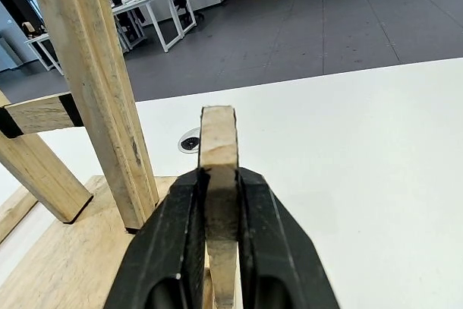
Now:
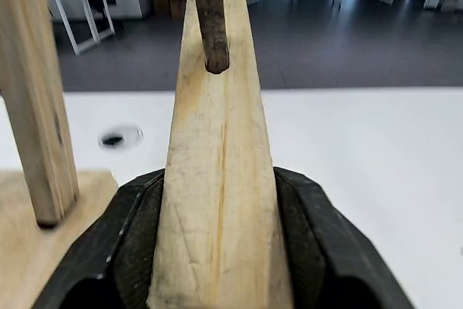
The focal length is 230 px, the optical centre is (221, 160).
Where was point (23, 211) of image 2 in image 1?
[117, 215]
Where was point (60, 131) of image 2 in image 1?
[136, 152]
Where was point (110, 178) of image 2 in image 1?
hidden
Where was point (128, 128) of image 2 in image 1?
hidden
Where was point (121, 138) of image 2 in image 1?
[195, 141]
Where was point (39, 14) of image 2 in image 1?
[106, 51]
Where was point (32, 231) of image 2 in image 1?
[122, 235]
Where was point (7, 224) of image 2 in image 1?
[106, 226]
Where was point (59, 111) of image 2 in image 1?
[134, 135]
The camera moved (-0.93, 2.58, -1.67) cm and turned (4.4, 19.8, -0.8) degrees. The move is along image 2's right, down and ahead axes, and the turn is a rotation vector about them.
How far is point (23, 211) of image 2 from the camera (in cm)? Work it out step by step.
Match in image 1: (117, 215)
Lens distortion: small
With the camera's turn undone = (117, 215) rotated by (-4.4, -19.8, 0.8) degrees = (-8, 250)
Disparity in y = 250 - 211 = 39 px
Pixels from centre = 250 - 160 = 90 px
Depth = (focal length × move down - pixels from centre × move ahead) / disparity = (230 × 2.58 - 90 × (-1.67)) / 39 = (593.4 - (-150.3)) / 39 = 743.7 / 39 = 19.1 cm
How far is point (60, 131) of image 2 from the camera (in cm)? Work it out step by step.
Match in image 1: (136, 152)
Lens distortion: small
With the camera's turn undone = (136, 152) rotated by (-4.4, -19.8, 0.8) degrees = (27, 168)
Disparity in y = 168 - 131 = 37 px
Pixels from centre = 168 - 160 = 8 px
Depth = (focal length × move down - pixels from centre × move ahead) / disparity = (230 × 2.58 - 8 × (-1.67)) / 37 = (593.4 - (-13.36)) / 37 = 606.76 / 37 = 16.4 cm
